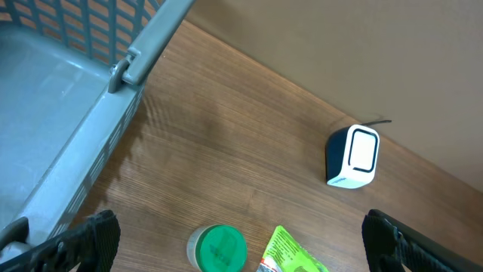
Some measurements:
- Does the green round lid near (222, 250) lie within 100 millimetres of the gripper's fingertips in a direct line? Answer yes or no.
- No.
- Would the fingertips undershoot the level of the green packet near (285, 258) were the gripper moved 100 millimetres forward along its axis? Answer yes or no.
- Yes.
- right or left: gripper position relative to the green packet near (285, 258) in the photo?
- Left.
